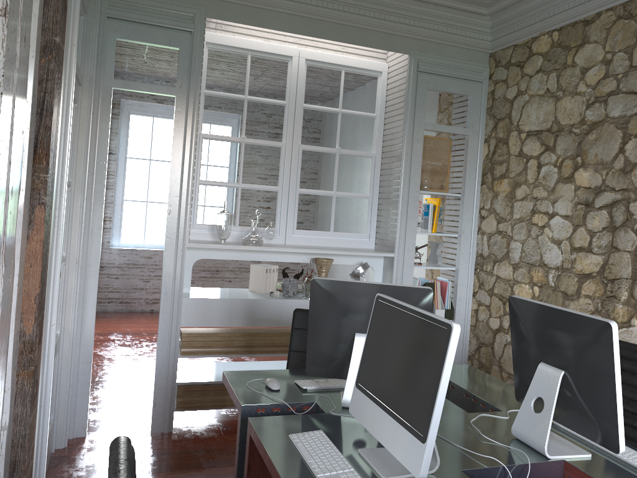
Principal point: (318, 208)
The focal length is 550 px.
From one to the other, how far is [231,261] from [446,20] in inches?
178

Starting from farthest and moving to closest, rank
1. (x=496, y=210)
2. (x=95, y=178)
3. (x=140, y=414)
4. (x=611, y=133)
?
1. (x=496, y=210)
2. (x=140, y=414)
3. (x=95, y=178)
4. (x=611, y=133)

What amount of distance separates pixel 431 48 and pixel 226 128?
5.31 feet

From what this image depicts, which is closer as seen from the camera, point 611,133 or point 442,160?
point 611,133

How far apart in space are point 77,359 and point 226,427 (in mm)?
1058

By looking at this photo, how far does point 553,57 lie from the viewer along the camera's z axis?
360 centimetres

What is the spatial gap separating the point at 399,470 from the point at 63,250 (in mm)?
2233

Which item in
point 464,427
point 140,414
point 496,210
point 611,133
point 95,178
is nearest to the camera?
point 464,427

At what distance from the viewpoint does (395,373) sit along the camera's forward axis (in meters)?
1.67

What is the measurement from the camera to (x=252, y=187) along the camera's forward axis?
400 centimetres

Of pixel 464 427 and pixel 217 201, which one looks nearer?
pixel 464 427

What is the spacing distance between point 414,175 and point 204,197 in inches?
60.3

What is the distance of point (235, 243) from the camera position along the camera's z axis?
12.4 feet

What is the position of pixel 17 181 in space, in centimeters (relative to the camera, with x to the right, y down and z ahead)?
(-84, -7, 154)

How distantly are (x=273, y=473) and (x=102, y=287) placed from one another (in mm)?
5865

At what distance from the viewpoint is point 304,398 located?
7.23 ft

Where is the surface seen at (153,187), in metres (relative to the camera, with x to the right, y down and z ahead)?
(-2.15, -0.28, 7.20)

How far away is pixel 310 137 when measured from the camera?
13.6 ft

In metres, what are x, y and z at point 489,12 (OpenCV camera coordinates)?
(1.22, -1.40, 3.94)

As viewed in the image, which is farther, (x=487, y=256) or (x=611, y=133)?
(x=487, y=256)

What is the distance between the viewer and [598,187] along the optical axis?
126 inches

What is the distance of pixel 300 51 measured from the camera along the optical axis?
161 inches

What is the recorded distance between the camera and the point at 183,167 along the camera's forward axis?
3494 millimetres
